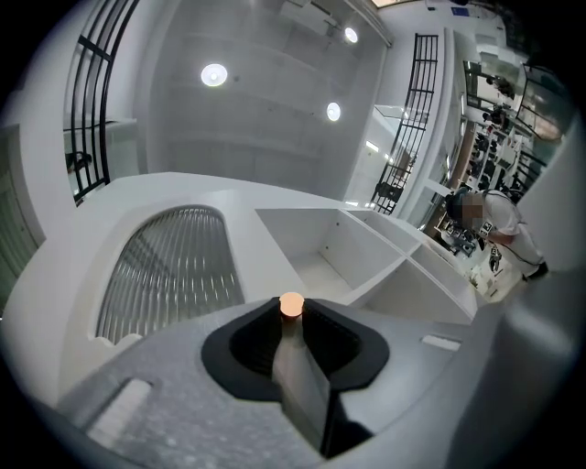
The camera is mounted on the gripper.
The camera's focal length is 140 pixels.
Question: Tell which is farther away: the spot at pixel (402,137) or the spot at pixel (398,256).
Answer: The spot at pixel (402,137).

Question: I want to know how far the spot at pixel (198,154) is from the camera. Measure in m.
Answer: 3.21 m.

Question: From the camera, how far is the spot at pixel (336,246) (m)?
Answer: 0.60 m.

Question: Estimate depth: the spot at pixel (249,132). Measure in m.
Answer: 3.50 m.

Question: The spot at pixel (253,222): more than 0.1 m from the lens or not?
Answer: Yes.

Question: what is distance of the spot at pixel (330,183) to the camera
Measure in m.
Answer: 5.41 m.

